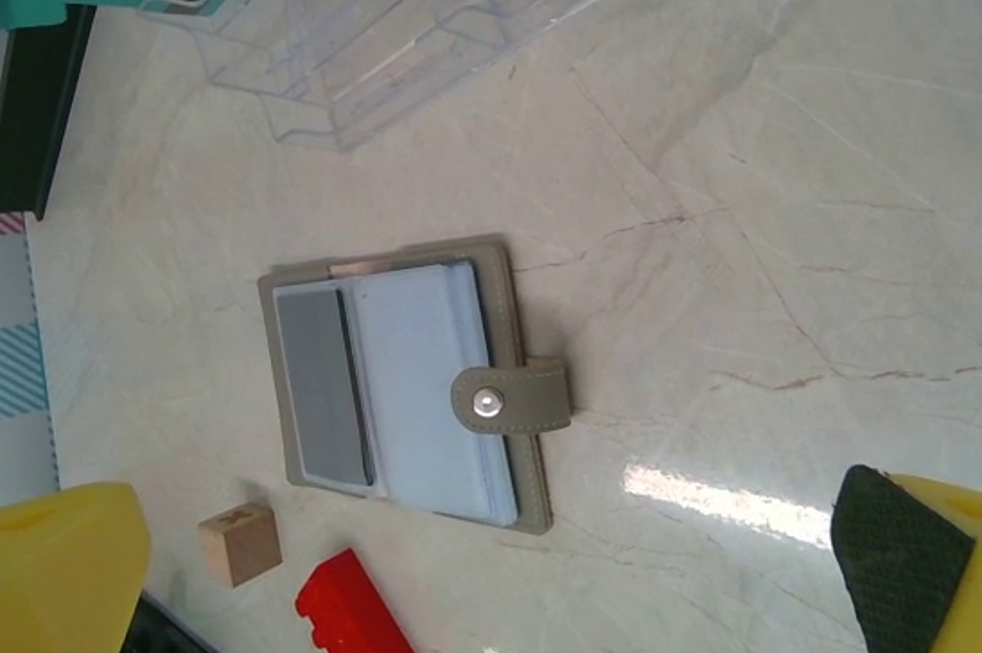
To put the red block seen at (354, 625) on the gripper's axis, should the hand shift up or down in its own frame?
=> Down.
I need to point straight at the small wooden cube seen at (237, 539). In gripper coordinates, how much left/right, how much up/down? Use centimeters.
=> 13.0 cm left, 22.4 cm down.
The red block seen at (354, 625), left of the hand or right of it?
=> Left.
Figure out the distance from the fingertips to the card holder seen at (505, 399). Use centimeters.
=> Around 13.2 cm.
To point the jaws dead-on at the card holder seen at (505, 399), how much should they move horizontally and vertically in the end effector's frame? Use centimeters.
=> 0.5 cm right, 6.9 cm down.
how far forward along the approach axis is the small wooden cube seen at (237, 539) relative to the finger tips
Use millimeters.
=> Around 193 mm.
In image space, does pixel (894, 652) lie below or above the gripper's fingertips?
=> Below.
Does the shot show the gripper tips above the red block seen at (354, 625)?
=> Yes.
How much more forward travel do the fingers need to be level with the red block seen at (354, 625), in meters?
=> Around 0.137 m.
